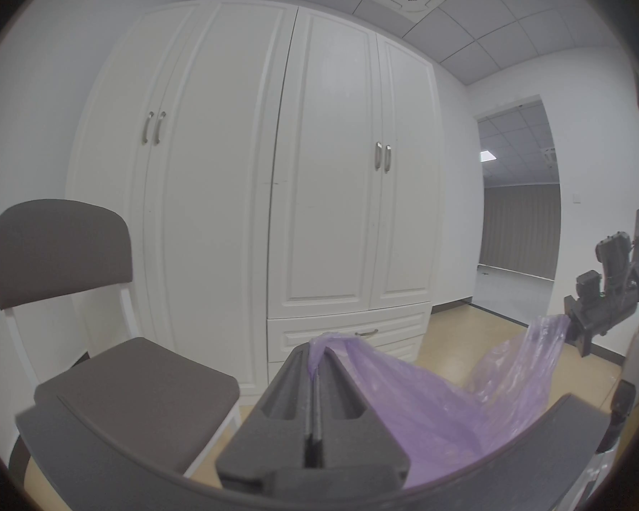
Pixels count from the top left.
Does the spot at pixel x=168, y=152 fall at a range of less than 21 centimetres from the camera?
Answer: no
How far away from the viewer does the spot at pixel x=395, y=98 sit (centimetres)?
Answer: roughly 62.2 centimetres
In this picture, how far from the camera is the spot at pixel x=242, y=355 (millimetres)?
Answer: roughly 587 millimetres
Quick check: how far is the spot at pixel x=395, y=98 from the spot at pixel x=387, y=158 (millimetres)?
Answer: roughly 315 millimetres
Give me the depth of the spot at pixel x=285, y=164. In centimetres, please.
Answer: roughly 53.5 centimetres
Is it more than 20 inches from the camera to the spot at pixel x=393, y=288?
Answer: yes
